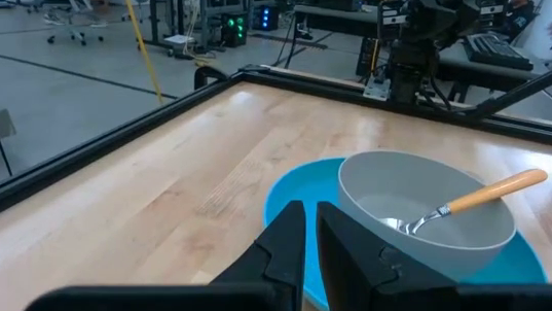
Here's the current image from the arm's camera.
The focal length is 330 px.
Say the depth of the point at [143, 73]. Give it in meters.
3.534 meters
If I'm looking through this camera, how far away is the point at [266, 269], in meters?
0.063 meters
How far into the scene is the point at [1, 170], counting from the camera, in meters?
1.793 meters
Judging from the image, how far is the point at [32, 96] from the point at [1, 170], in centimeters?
121.8 centimeters
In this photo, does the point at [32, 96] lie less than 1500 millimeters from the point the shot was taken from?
No
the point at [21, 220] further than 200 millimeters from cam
Yes
